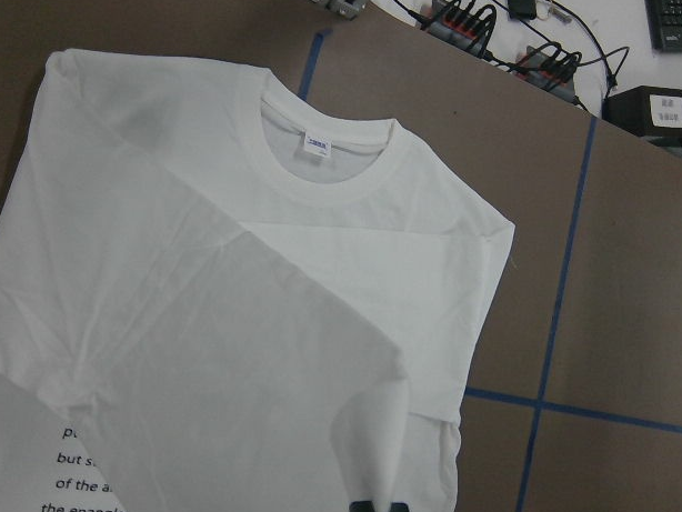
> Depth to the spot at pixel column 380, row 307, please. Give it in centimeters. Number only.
56.5
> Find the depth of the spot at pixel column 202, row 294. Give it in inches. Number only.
16.0
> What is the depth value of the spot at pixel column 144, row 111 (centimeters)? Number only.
47.6
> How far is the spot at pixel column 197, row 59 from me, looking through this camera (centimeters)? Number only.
49.6
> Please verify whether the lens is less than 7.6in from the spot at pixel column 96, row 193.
No
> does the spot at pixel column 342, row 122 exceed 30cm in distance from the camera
Yes
